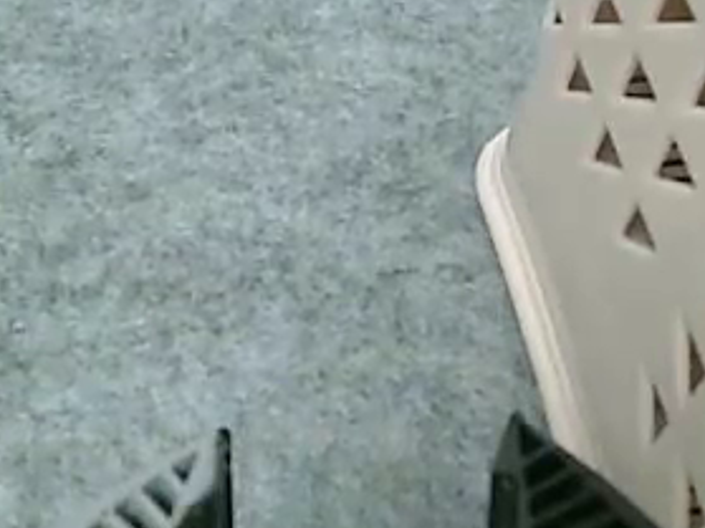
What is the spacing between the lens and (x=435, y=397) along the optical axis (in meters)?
0.191

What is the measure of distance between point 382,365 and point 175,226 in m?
0.043

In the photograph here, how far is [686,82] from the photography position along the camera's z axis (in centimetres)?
14.2

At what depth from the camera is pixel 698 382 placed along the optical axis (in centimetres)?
15.0

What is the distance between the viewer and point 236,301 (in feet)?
0.631

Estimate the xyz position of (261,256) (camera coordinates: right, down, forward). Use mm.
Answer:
(-16, -1, 197)

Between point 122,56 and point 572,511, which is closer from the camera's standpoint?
point 572,511

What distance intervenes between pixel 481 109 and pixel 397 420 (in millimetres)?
66

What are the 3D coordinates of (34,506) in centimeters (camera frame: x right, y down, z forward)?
(-4.8, 3.6, 17.1)

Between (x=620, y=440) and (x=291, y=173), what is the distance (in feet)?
0.243

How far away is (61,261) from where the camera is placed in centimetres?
19.0

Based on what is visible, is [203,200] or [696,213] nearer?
[696,213]

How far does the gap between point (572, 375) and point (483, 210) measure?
1.42 inches

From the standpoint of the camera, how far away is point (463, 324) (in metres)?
0.198

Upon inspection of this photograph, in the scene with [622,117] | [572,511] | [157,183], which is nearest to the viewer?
[572,511]

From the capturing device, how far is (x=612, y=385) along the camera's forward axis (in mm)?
173

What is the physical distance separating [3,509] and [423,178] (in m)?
0.093

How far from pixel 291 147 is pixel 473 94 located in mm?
39

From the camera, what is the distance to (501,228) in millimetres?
202

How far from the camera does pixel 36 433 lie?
0.176m

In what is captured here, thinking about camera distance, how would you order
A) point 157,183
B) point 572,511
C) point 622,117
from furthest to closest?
point 157,183 > point 622,117 > point 572,511

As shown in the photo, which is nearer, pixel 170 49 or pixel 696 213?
pixel 696 213

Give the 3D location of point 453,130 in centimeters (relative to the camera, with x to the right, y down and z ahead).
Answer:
(1.9, -2.5, 21.7)
